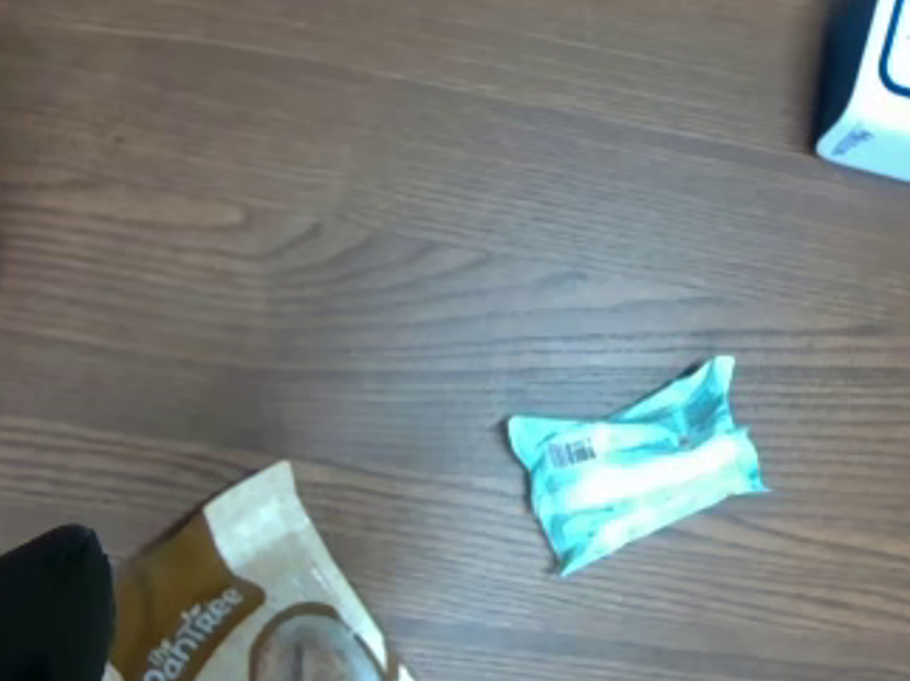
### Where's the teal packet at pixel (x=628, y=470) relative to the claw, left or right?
right

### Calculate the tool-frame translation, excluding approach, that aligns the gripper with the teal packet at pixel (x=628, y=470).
2.3 centimetres right; 24.4 centimetres down

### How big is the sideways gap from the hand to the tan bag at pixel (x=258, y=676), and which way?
14.5 centimetres left

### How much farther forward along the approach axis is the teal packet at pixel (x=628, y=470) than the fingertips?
31.9 centimetres

